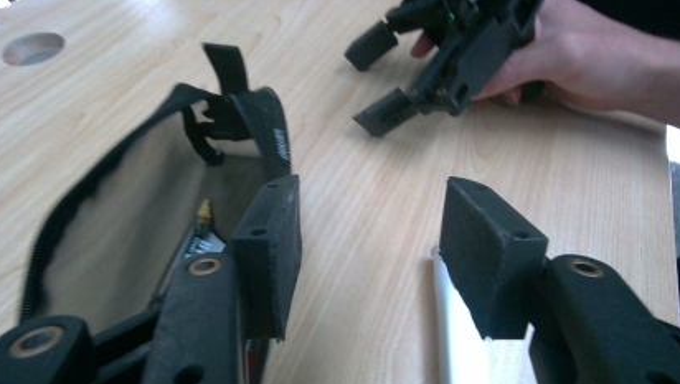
nearer the camera? the white stick at 461,343 or pixel 243,78
white stick at 461,343
Estimate how far from the lens the pouch at 114,244 is. Report lengths in millimeters. Leave out the unit.
166
whats closer to the camera pixel 91,106 or pixel 165,198
pixel 165,198
